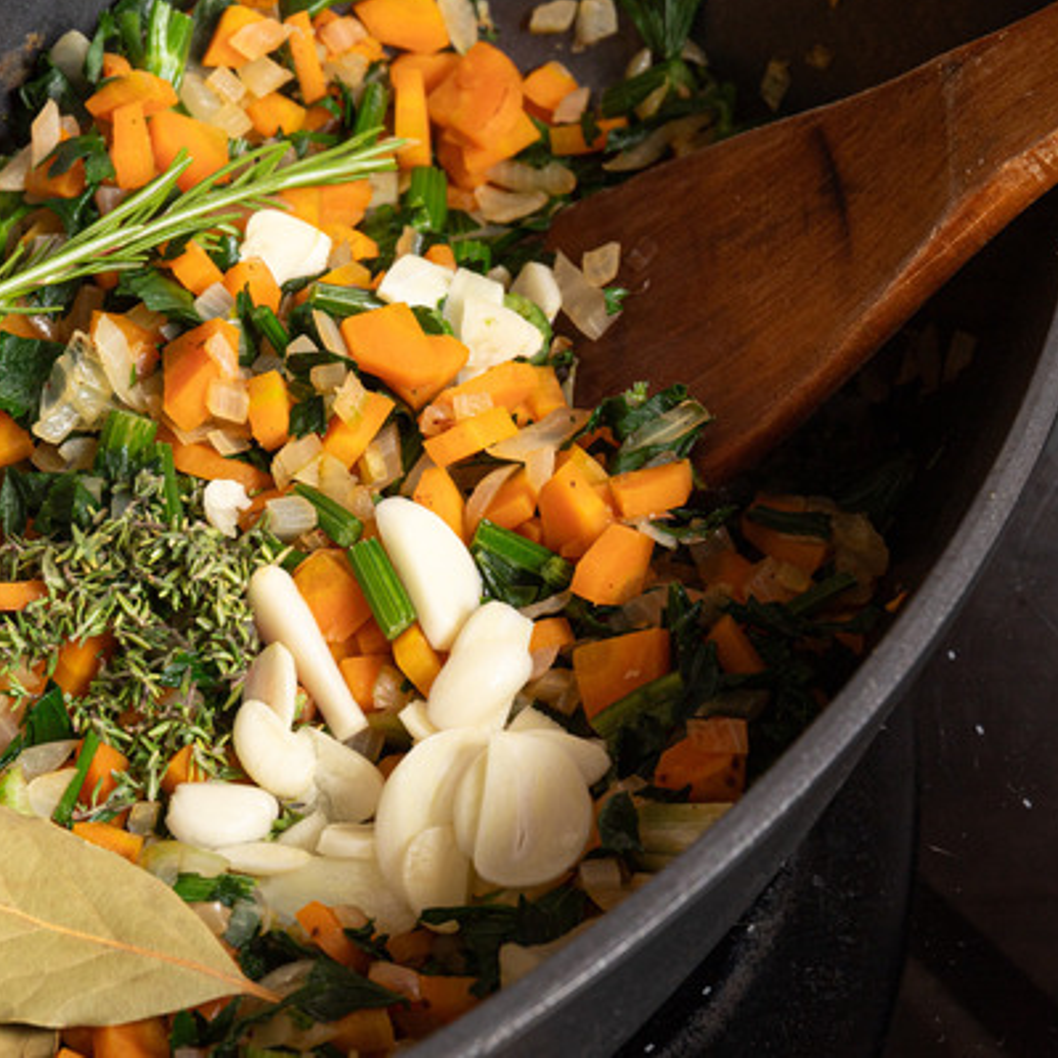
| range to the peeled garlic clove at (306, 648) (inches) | 15.1 |
